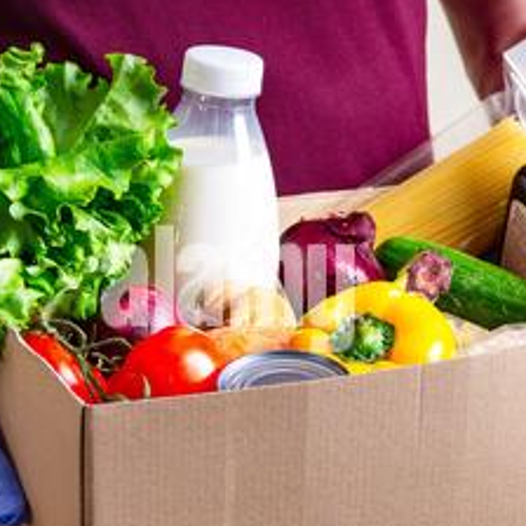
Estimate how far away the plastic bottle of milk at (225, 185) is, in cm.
168.2
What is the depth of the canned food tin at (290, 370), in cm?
157.3
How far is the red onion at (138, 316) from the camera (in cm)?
163.7
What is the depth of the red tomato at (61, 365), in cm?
157.5
